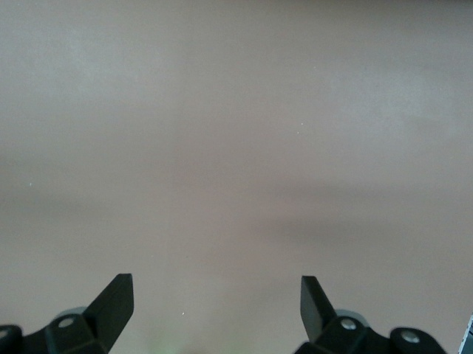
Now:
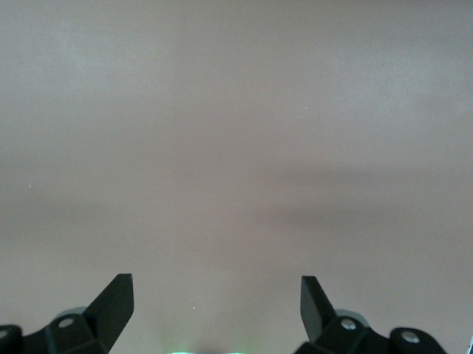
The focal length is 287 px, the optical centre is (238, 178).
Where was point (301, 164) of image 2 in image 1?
[295, 177]
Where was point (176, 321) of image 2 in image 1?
[165, 327]
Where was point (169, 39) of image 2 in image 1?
[175, 51]
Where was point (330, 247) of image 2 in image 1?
[320, 259]
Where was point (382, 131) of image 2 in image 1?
[374, 149]
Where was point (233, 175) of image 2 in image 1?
[229, 185]
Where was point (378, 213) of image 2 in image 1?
[368, 228]
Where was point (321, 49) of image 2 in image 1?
[319, 68]
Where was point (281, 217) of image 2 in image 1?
[274, 227]
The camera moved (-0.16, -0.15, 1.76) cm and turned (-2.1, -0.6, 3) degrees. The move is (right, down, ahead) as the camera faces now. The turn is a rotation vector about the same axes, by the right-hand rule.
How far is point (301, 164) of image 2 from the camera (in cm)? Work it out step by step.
Match in image 1: (295, 177)
Lens distortion: small
With the camera's turn undone = (295, 177) rotated by (2.1, 0.6, -3) degrees = (298, 163)
Shift in x = 298 − 301 = -3 px, too small to triangulate
Depth by eye ≈ 56.7 cm
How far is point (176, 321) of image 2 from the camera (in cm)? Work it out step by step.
Match in image 1: (165, 327)
Lens distortion: small
With the camera's turn undone = (165, 327) rotated by (2.1, 0.6, -3) degrees = (177, 317)
Shift in y = 317 − 321 = -4 px, too small to triangulate
Depth by eye ≈ 64.1 cm
